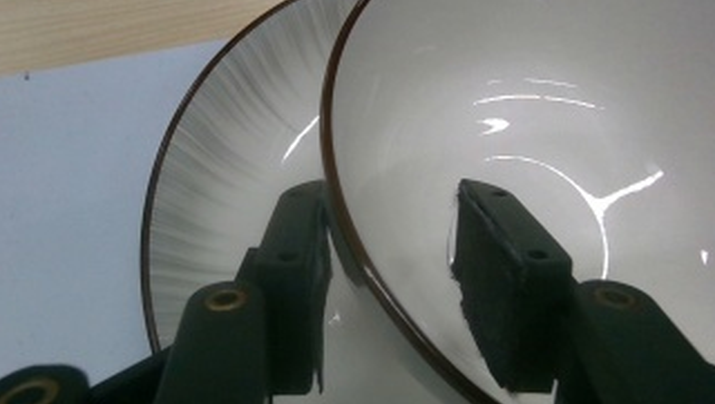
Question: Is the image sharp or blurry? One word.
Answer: Blurry

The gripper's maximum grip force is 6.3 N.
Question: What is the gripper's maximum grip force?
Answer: 6.3 N

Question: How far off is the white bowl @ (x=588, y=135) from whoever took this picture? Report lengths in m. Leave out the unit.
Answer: 0.134

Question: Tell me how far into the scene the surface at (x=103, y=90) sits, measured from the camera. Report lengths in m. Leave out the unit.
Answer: 0.161

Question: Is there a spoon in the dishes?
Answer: No, there is no spoon in the dishes.

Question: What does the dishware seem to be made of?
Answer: Glazed ceramic

